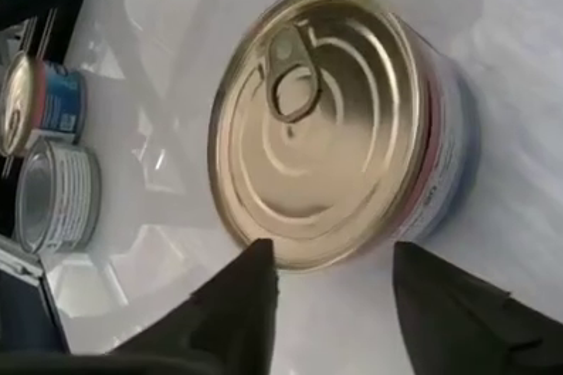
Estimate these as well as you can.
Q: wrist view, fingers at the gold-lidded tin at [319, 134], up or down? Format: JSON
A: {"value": "up"}
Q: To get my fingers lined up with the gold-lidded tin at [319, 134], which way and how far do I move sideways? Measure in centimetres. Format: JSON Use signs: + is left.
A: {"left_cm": 0.2}
